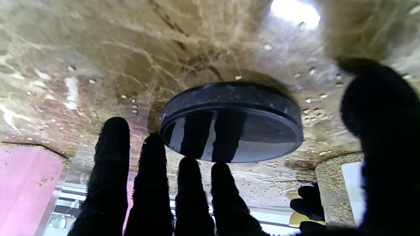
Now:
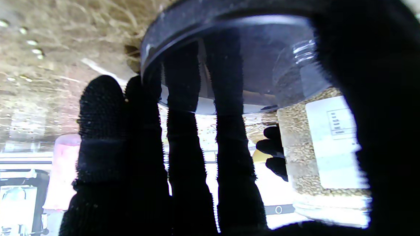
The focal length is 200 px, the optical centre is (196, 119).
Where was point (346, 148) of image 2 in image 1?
hidden
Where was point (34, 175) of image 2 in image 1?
[77, 206]
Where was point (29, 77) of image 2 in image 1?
hidden
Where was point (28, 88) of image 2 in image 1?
hidden
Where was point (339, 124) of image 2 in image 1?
hidden
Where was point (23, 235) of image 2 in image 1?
out of view
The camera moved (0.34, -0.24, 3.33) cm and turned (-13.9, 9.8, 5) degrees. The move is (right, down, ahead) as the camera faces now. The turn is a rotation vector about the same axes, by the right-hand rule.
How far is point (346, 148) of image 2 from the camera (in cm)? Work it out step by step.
In image 1: hidden, so can't triangulate
Depth by eye ≈ 12.9 cm
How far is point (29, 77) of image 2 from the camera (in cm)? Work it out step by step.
In image 1: hidden, so can't triangulate
Depth by eye ≈ 10.2 cm
